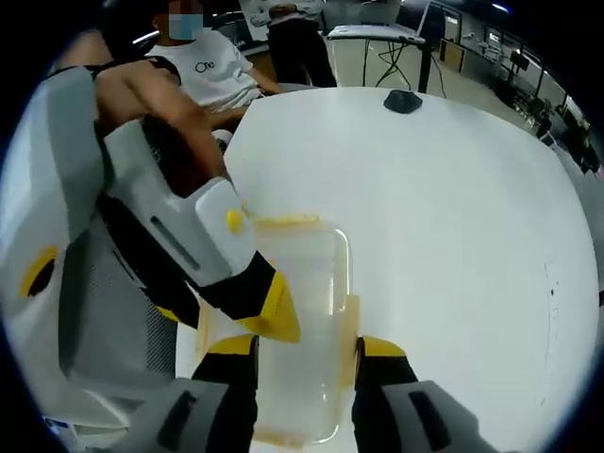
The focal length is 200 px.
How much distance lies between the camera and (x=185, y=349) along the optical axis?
195 millimetres

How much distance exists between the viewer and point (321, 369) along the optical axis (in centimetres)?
16.7

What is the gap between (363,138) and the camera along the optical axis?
0.281 m

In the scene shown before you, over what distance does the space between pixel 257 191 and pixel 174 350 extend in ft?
0.878

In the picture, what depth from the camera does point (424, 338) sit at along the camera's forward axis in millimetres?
159

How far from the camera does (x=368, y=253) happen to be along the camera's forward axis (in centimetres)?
20.7

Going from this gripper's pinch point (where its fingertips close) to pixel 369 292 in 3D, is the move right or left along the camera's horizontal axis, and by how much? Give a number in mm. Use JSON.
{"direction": "right", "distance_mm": 56}

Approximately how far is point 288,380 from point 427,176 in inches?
12.28

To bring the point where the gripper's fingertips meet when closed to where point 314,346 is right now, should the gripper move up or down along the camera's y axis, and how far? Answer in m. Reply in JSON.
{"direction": "down", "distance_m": 0.051}

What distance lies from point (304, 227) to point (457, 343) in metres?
0.226

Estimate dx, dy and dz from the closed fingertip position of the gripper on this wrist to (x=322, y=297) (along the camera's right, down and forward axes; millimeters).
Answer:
(8, 4, 70)

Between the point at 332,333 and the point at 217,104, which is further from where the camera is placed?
the point at 217,104

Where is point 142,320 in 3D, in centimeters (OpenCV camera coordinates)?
(-22.5, 11.2, 19.2)

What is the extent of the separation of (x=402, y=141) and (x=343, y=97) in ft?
0.610

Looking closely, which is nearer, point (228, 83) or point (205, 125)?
point (205, 125)

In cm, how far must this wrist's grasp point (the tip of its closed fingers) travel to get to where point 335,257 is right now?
9.5

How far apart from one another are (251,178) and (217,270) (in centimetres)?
24.6

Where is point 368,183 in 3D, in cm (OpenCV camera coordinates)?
(8.5, -7.4, 24.3)

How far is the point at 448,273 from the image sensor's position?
18.0 centimetres

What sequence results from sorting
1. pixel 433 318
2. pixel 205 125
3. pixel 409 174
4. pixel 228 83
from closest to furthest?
pixel 205 125, pixel 433 318, pixel 409 174, pixel 228 83

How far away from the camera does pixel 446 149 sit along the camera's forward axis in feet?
0.818

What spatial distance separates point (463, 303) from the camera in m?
0.162

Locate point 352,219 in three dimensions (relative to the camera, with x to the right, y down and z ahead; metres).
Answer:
(0.057, -0.024, 0.227)

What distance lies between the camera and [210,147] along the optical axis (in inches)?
2.71

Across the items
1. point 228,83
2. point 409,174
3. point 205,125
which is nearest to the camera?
point 205,125

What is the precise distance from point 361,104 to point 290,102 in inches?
6.25

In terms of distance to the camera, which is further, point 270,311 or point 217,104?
point 217,104
